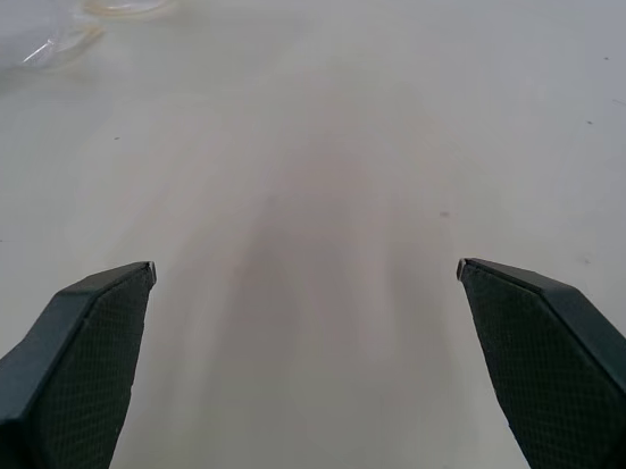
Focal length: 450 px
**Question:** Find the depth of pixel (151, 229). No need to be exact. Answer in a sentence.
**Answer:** I'd estimate 18 cm.

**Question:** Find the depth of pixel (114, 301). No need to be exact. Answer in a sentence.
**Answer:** I'd estimate 8 cm.

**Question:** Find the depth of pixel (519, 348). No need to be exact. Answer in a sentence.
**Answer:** I'd estimate 8 cm.

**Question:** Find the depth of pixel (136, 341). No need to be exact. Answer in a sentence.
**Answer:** I'd estimate 9 cm.

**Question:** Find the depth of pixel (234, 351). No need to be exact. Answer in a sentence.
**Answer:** I'd estimate 14 cm.

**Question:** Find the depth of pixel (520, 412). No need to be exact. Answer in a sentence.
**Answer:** I'd estimate 8 cm.

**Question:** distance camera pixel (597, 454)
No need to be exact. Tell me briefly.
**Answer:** 6 cm or so.

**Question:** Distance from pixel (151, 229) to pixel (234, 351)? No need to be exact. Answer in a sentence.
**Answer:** They're about 7 cm apart.

